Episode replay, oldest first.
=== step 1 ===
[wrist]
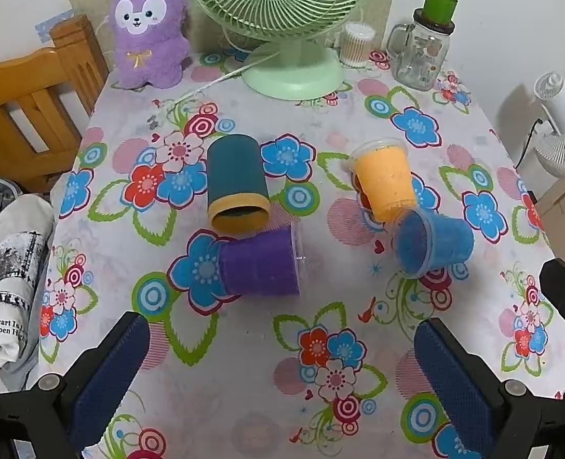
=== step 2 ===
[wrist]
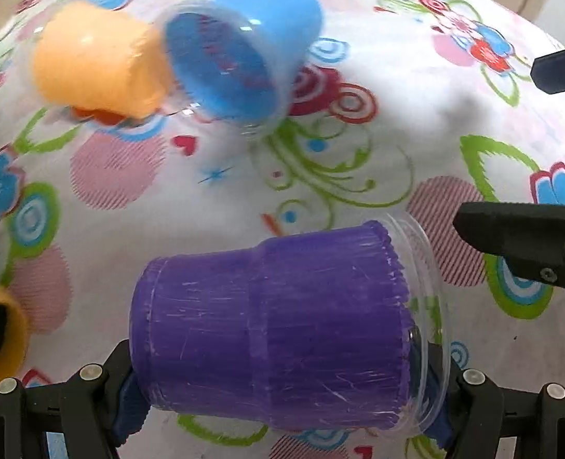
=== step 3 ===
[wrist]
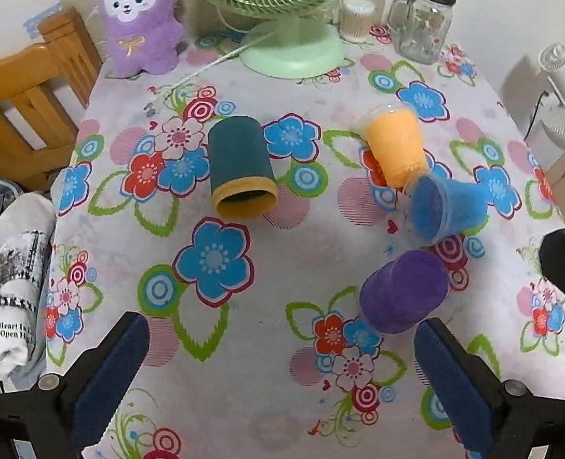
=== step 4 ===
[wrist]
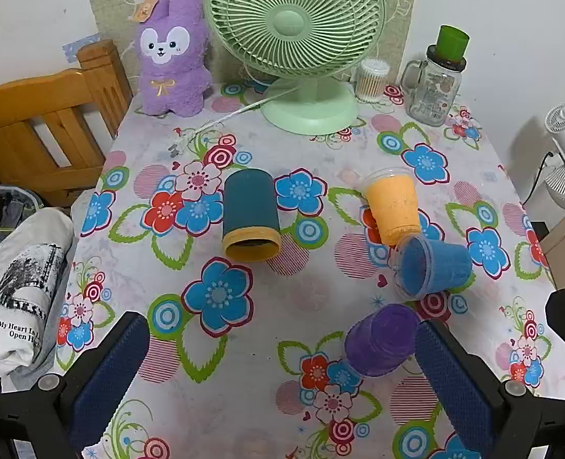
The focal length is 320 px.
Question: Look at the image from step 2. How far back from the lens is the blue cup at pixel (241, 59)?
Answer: ~0.154 metres

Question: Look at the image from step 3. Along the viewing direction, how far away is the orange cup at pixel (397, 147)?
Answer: ~0.319 metres

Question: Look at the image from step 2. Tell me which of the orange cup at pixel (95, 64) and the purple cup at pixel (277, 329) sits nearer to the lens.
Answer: the purple cup

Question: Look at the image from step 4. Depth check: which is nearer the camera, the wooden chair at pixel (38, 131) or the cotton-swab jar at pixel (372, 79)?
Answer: the cotton-swab jar

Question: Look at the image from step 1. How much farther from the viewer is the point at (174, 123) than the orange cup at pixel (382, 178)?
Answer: ~0.106 metres

